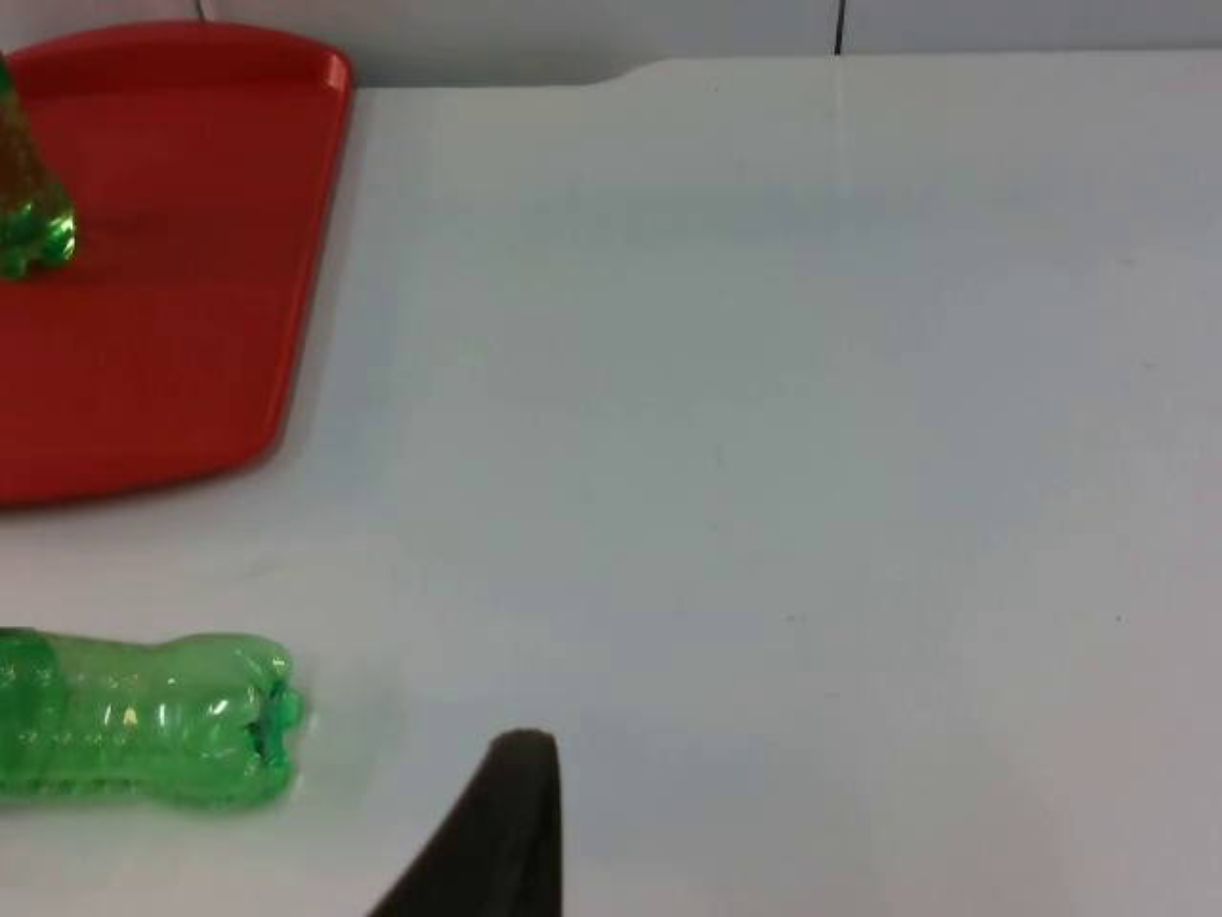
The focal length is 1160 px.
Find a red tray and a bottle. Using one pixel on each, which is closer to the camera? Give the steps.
Red tray: at (193, 138), depth ≈ 69.4 cm
Bottle: at (180, 721), depth ≈ 39.8 cm
Compare the depths: 39.8 < 69.4
Closer: bottle
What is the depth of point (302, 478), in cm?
52.1
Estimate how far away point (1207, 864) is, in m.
0.389
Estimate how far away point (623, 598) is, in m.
0.469
